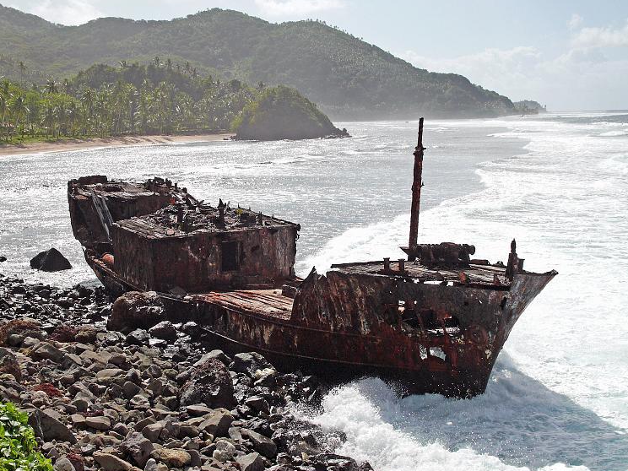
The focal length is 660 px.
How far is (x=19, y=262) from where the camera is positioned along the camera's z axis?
2699cm

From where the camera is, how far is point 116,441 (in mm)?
9720

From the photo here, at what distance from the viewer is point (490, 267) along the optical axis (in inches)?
583

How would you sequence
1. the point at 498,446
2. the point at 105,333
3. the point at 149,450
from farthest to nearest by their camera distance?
the point at 105,333 → the point at 498,446 → the point at 149,450

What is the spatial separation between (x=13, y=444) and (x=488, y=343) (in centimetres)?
901

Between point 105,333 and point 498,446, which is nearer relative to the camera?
point 498,446

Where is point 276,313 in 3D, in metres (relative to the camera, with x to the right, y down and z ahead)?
(-0.87, 1.81, 15.35)

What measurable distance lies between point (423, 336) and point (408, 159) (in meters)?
67.5

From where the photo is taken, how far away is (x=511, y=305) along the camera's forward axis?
43.3 ft

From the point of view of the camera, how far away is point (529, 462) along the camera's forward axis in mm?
11547

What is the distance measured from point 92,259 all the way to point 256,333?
10.4m

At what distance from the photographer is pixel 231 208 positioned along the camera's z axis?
73.5 feet

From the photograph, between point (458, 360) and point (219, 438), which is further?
point (458, 360)

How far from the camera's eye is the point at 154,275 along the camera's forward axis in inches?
700

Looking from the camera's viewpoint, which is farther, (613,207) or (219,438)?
(613,207)

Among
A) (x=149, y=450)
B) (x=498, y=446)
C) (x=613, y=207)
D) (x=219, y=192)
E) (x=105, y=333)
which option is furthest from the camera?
(x=219, y=192)

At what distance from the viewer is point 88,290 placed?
21445 mm

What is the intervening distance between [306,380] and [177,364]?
2.85 metres

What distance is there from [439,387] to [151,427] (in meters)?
6.06

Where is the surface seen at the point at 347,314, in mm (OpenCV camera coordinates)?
(702, 1663, 13925)

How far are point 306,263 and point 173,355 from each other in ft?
38.4

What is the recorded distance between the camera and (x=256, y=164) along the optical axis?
3065 inches

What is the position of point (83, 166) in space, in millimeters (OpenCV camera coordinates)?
(-25560, -7616, 72934)
